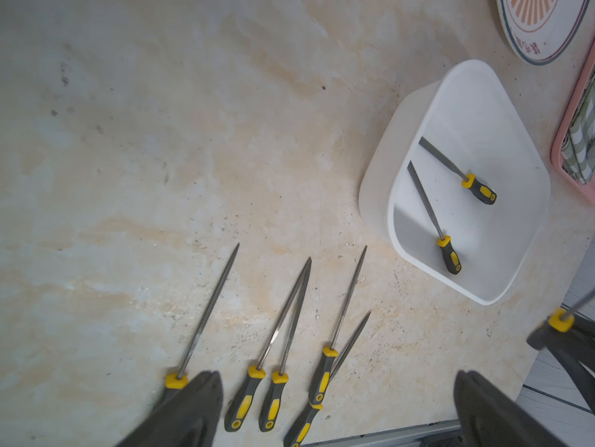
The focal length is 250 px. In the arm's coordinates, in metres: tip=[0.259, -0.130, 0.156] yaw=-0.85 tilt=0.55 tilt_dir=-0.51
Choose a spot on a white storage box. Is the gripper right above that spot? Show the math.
White storage box: pixel (462, 112)
Going straight down, the gripper lands at: (244, 251)
Error right in the picture ≈ 0.220 m
Error up in the picture ≈ 0.111 m
Picture right, in the arm's axes = (cos(yaw), sin(yaw)) = (cos(-0.85), sin(-0.85)) = (0.660, -0.751)
Picture up, in the arm's axes = (-sin(yaw), cos(yaw)) = (0.751, 0.660)
Move = error right · picture right + error up · picture up = 0.220 · (0.660, -0.751) + 0.111 · (0.751, 0.660) = (0.229, -0.092) m
New position = tip + move = (0.259, -0.130) + (0.229, -0.092) = (0.488, -0.222) m
Length of the move = √(0.229² + (-0.092)²) = 0.247 m
Lined up (within 0.02 m)? 0.247 ≥ 0.02, so no
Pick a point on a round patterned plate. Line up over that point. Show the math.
Round patterned plate: pixel (541, 24)
Going straight down, the gripper lands at: (244, 251)
Error right in the picture ≈ 0.361 m
Error up in the picture ≈ 0.213 m
Picture right, in the arm's axes = (cos(yaw), sin(yaw)) = (cos(-0.85), sin(-0.85)) = (0.660, -0.751)
Picture up, in the arm's axes = (-sin(yaw), cos(yaw)) = (0.751, 0.660)
Move = error right · picture right + error up · picture up = 0.361 · (0.660, -0.751) + 0.213 · (0.751, 0.660) = (0.398, -0.131) m
New position = tip + move = (0.259, -0.130) + (0.398, -0.131) = (0.657, -0.261) m
Length of the move = √(0.398² + (-0.131)²) = 0.419 m
Lined up before moving (within 0.02 m)? 0.419 ≥ 0.02, so no
